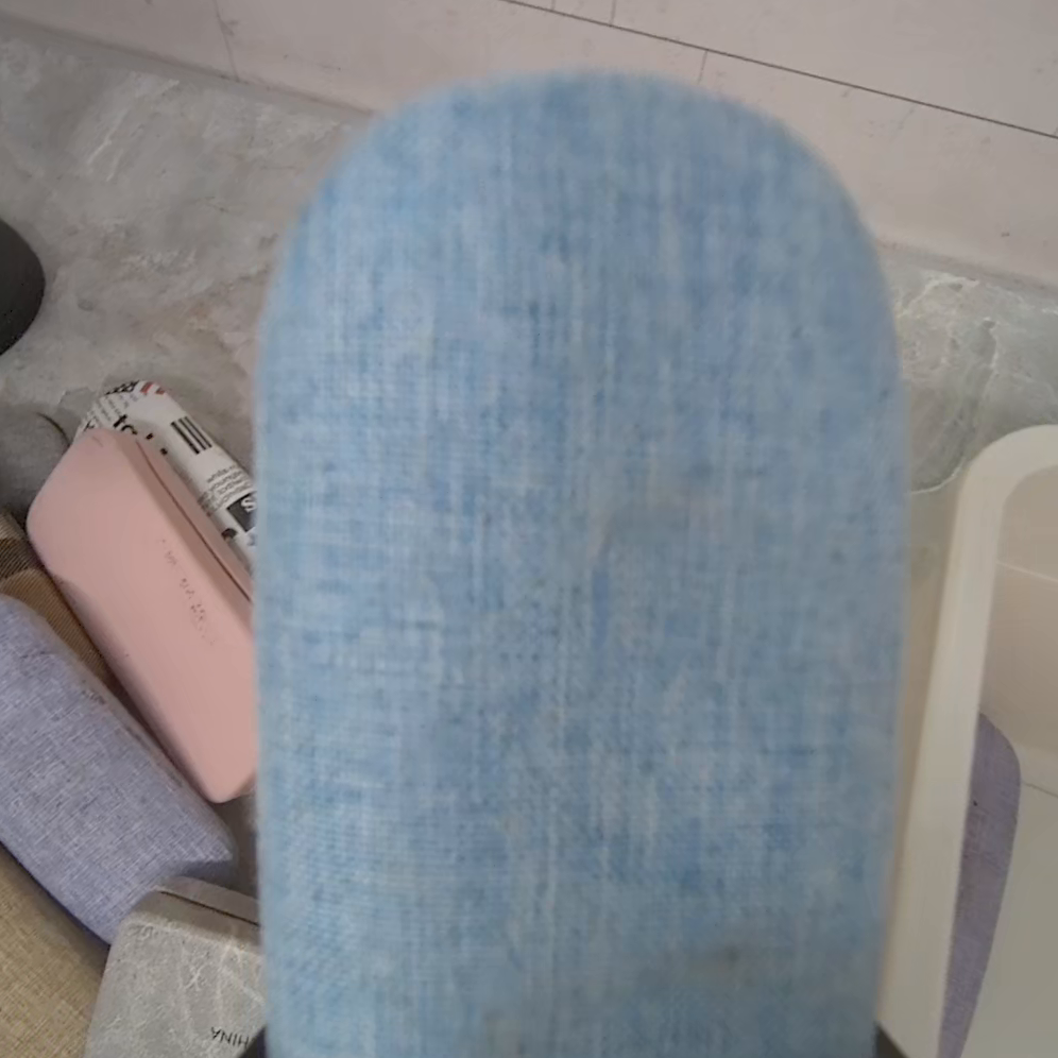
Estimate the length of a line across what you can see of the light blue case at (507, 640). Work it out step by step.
Actual span ≈ 5.9 cm
Edges: (257, 640), (903, 640)
Apparent span = 903 − 257 = 646 px
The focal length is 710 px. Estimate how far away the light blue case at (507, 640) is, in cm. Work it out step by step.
Distance from the camera = focal length × actual span / apparent span = 710 × 5.9 / 646 = 6.5 cm
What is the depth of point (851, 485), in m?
0.063
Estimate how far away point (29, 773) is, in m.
0.283
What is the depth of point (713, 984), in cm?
6.6
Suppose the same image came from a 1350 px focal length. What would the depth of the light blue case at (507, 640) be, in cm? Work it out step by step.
Distance from the camera = focal length × actual span / apparent span = 1350 × 5.9 / 646 = 12.3 cm
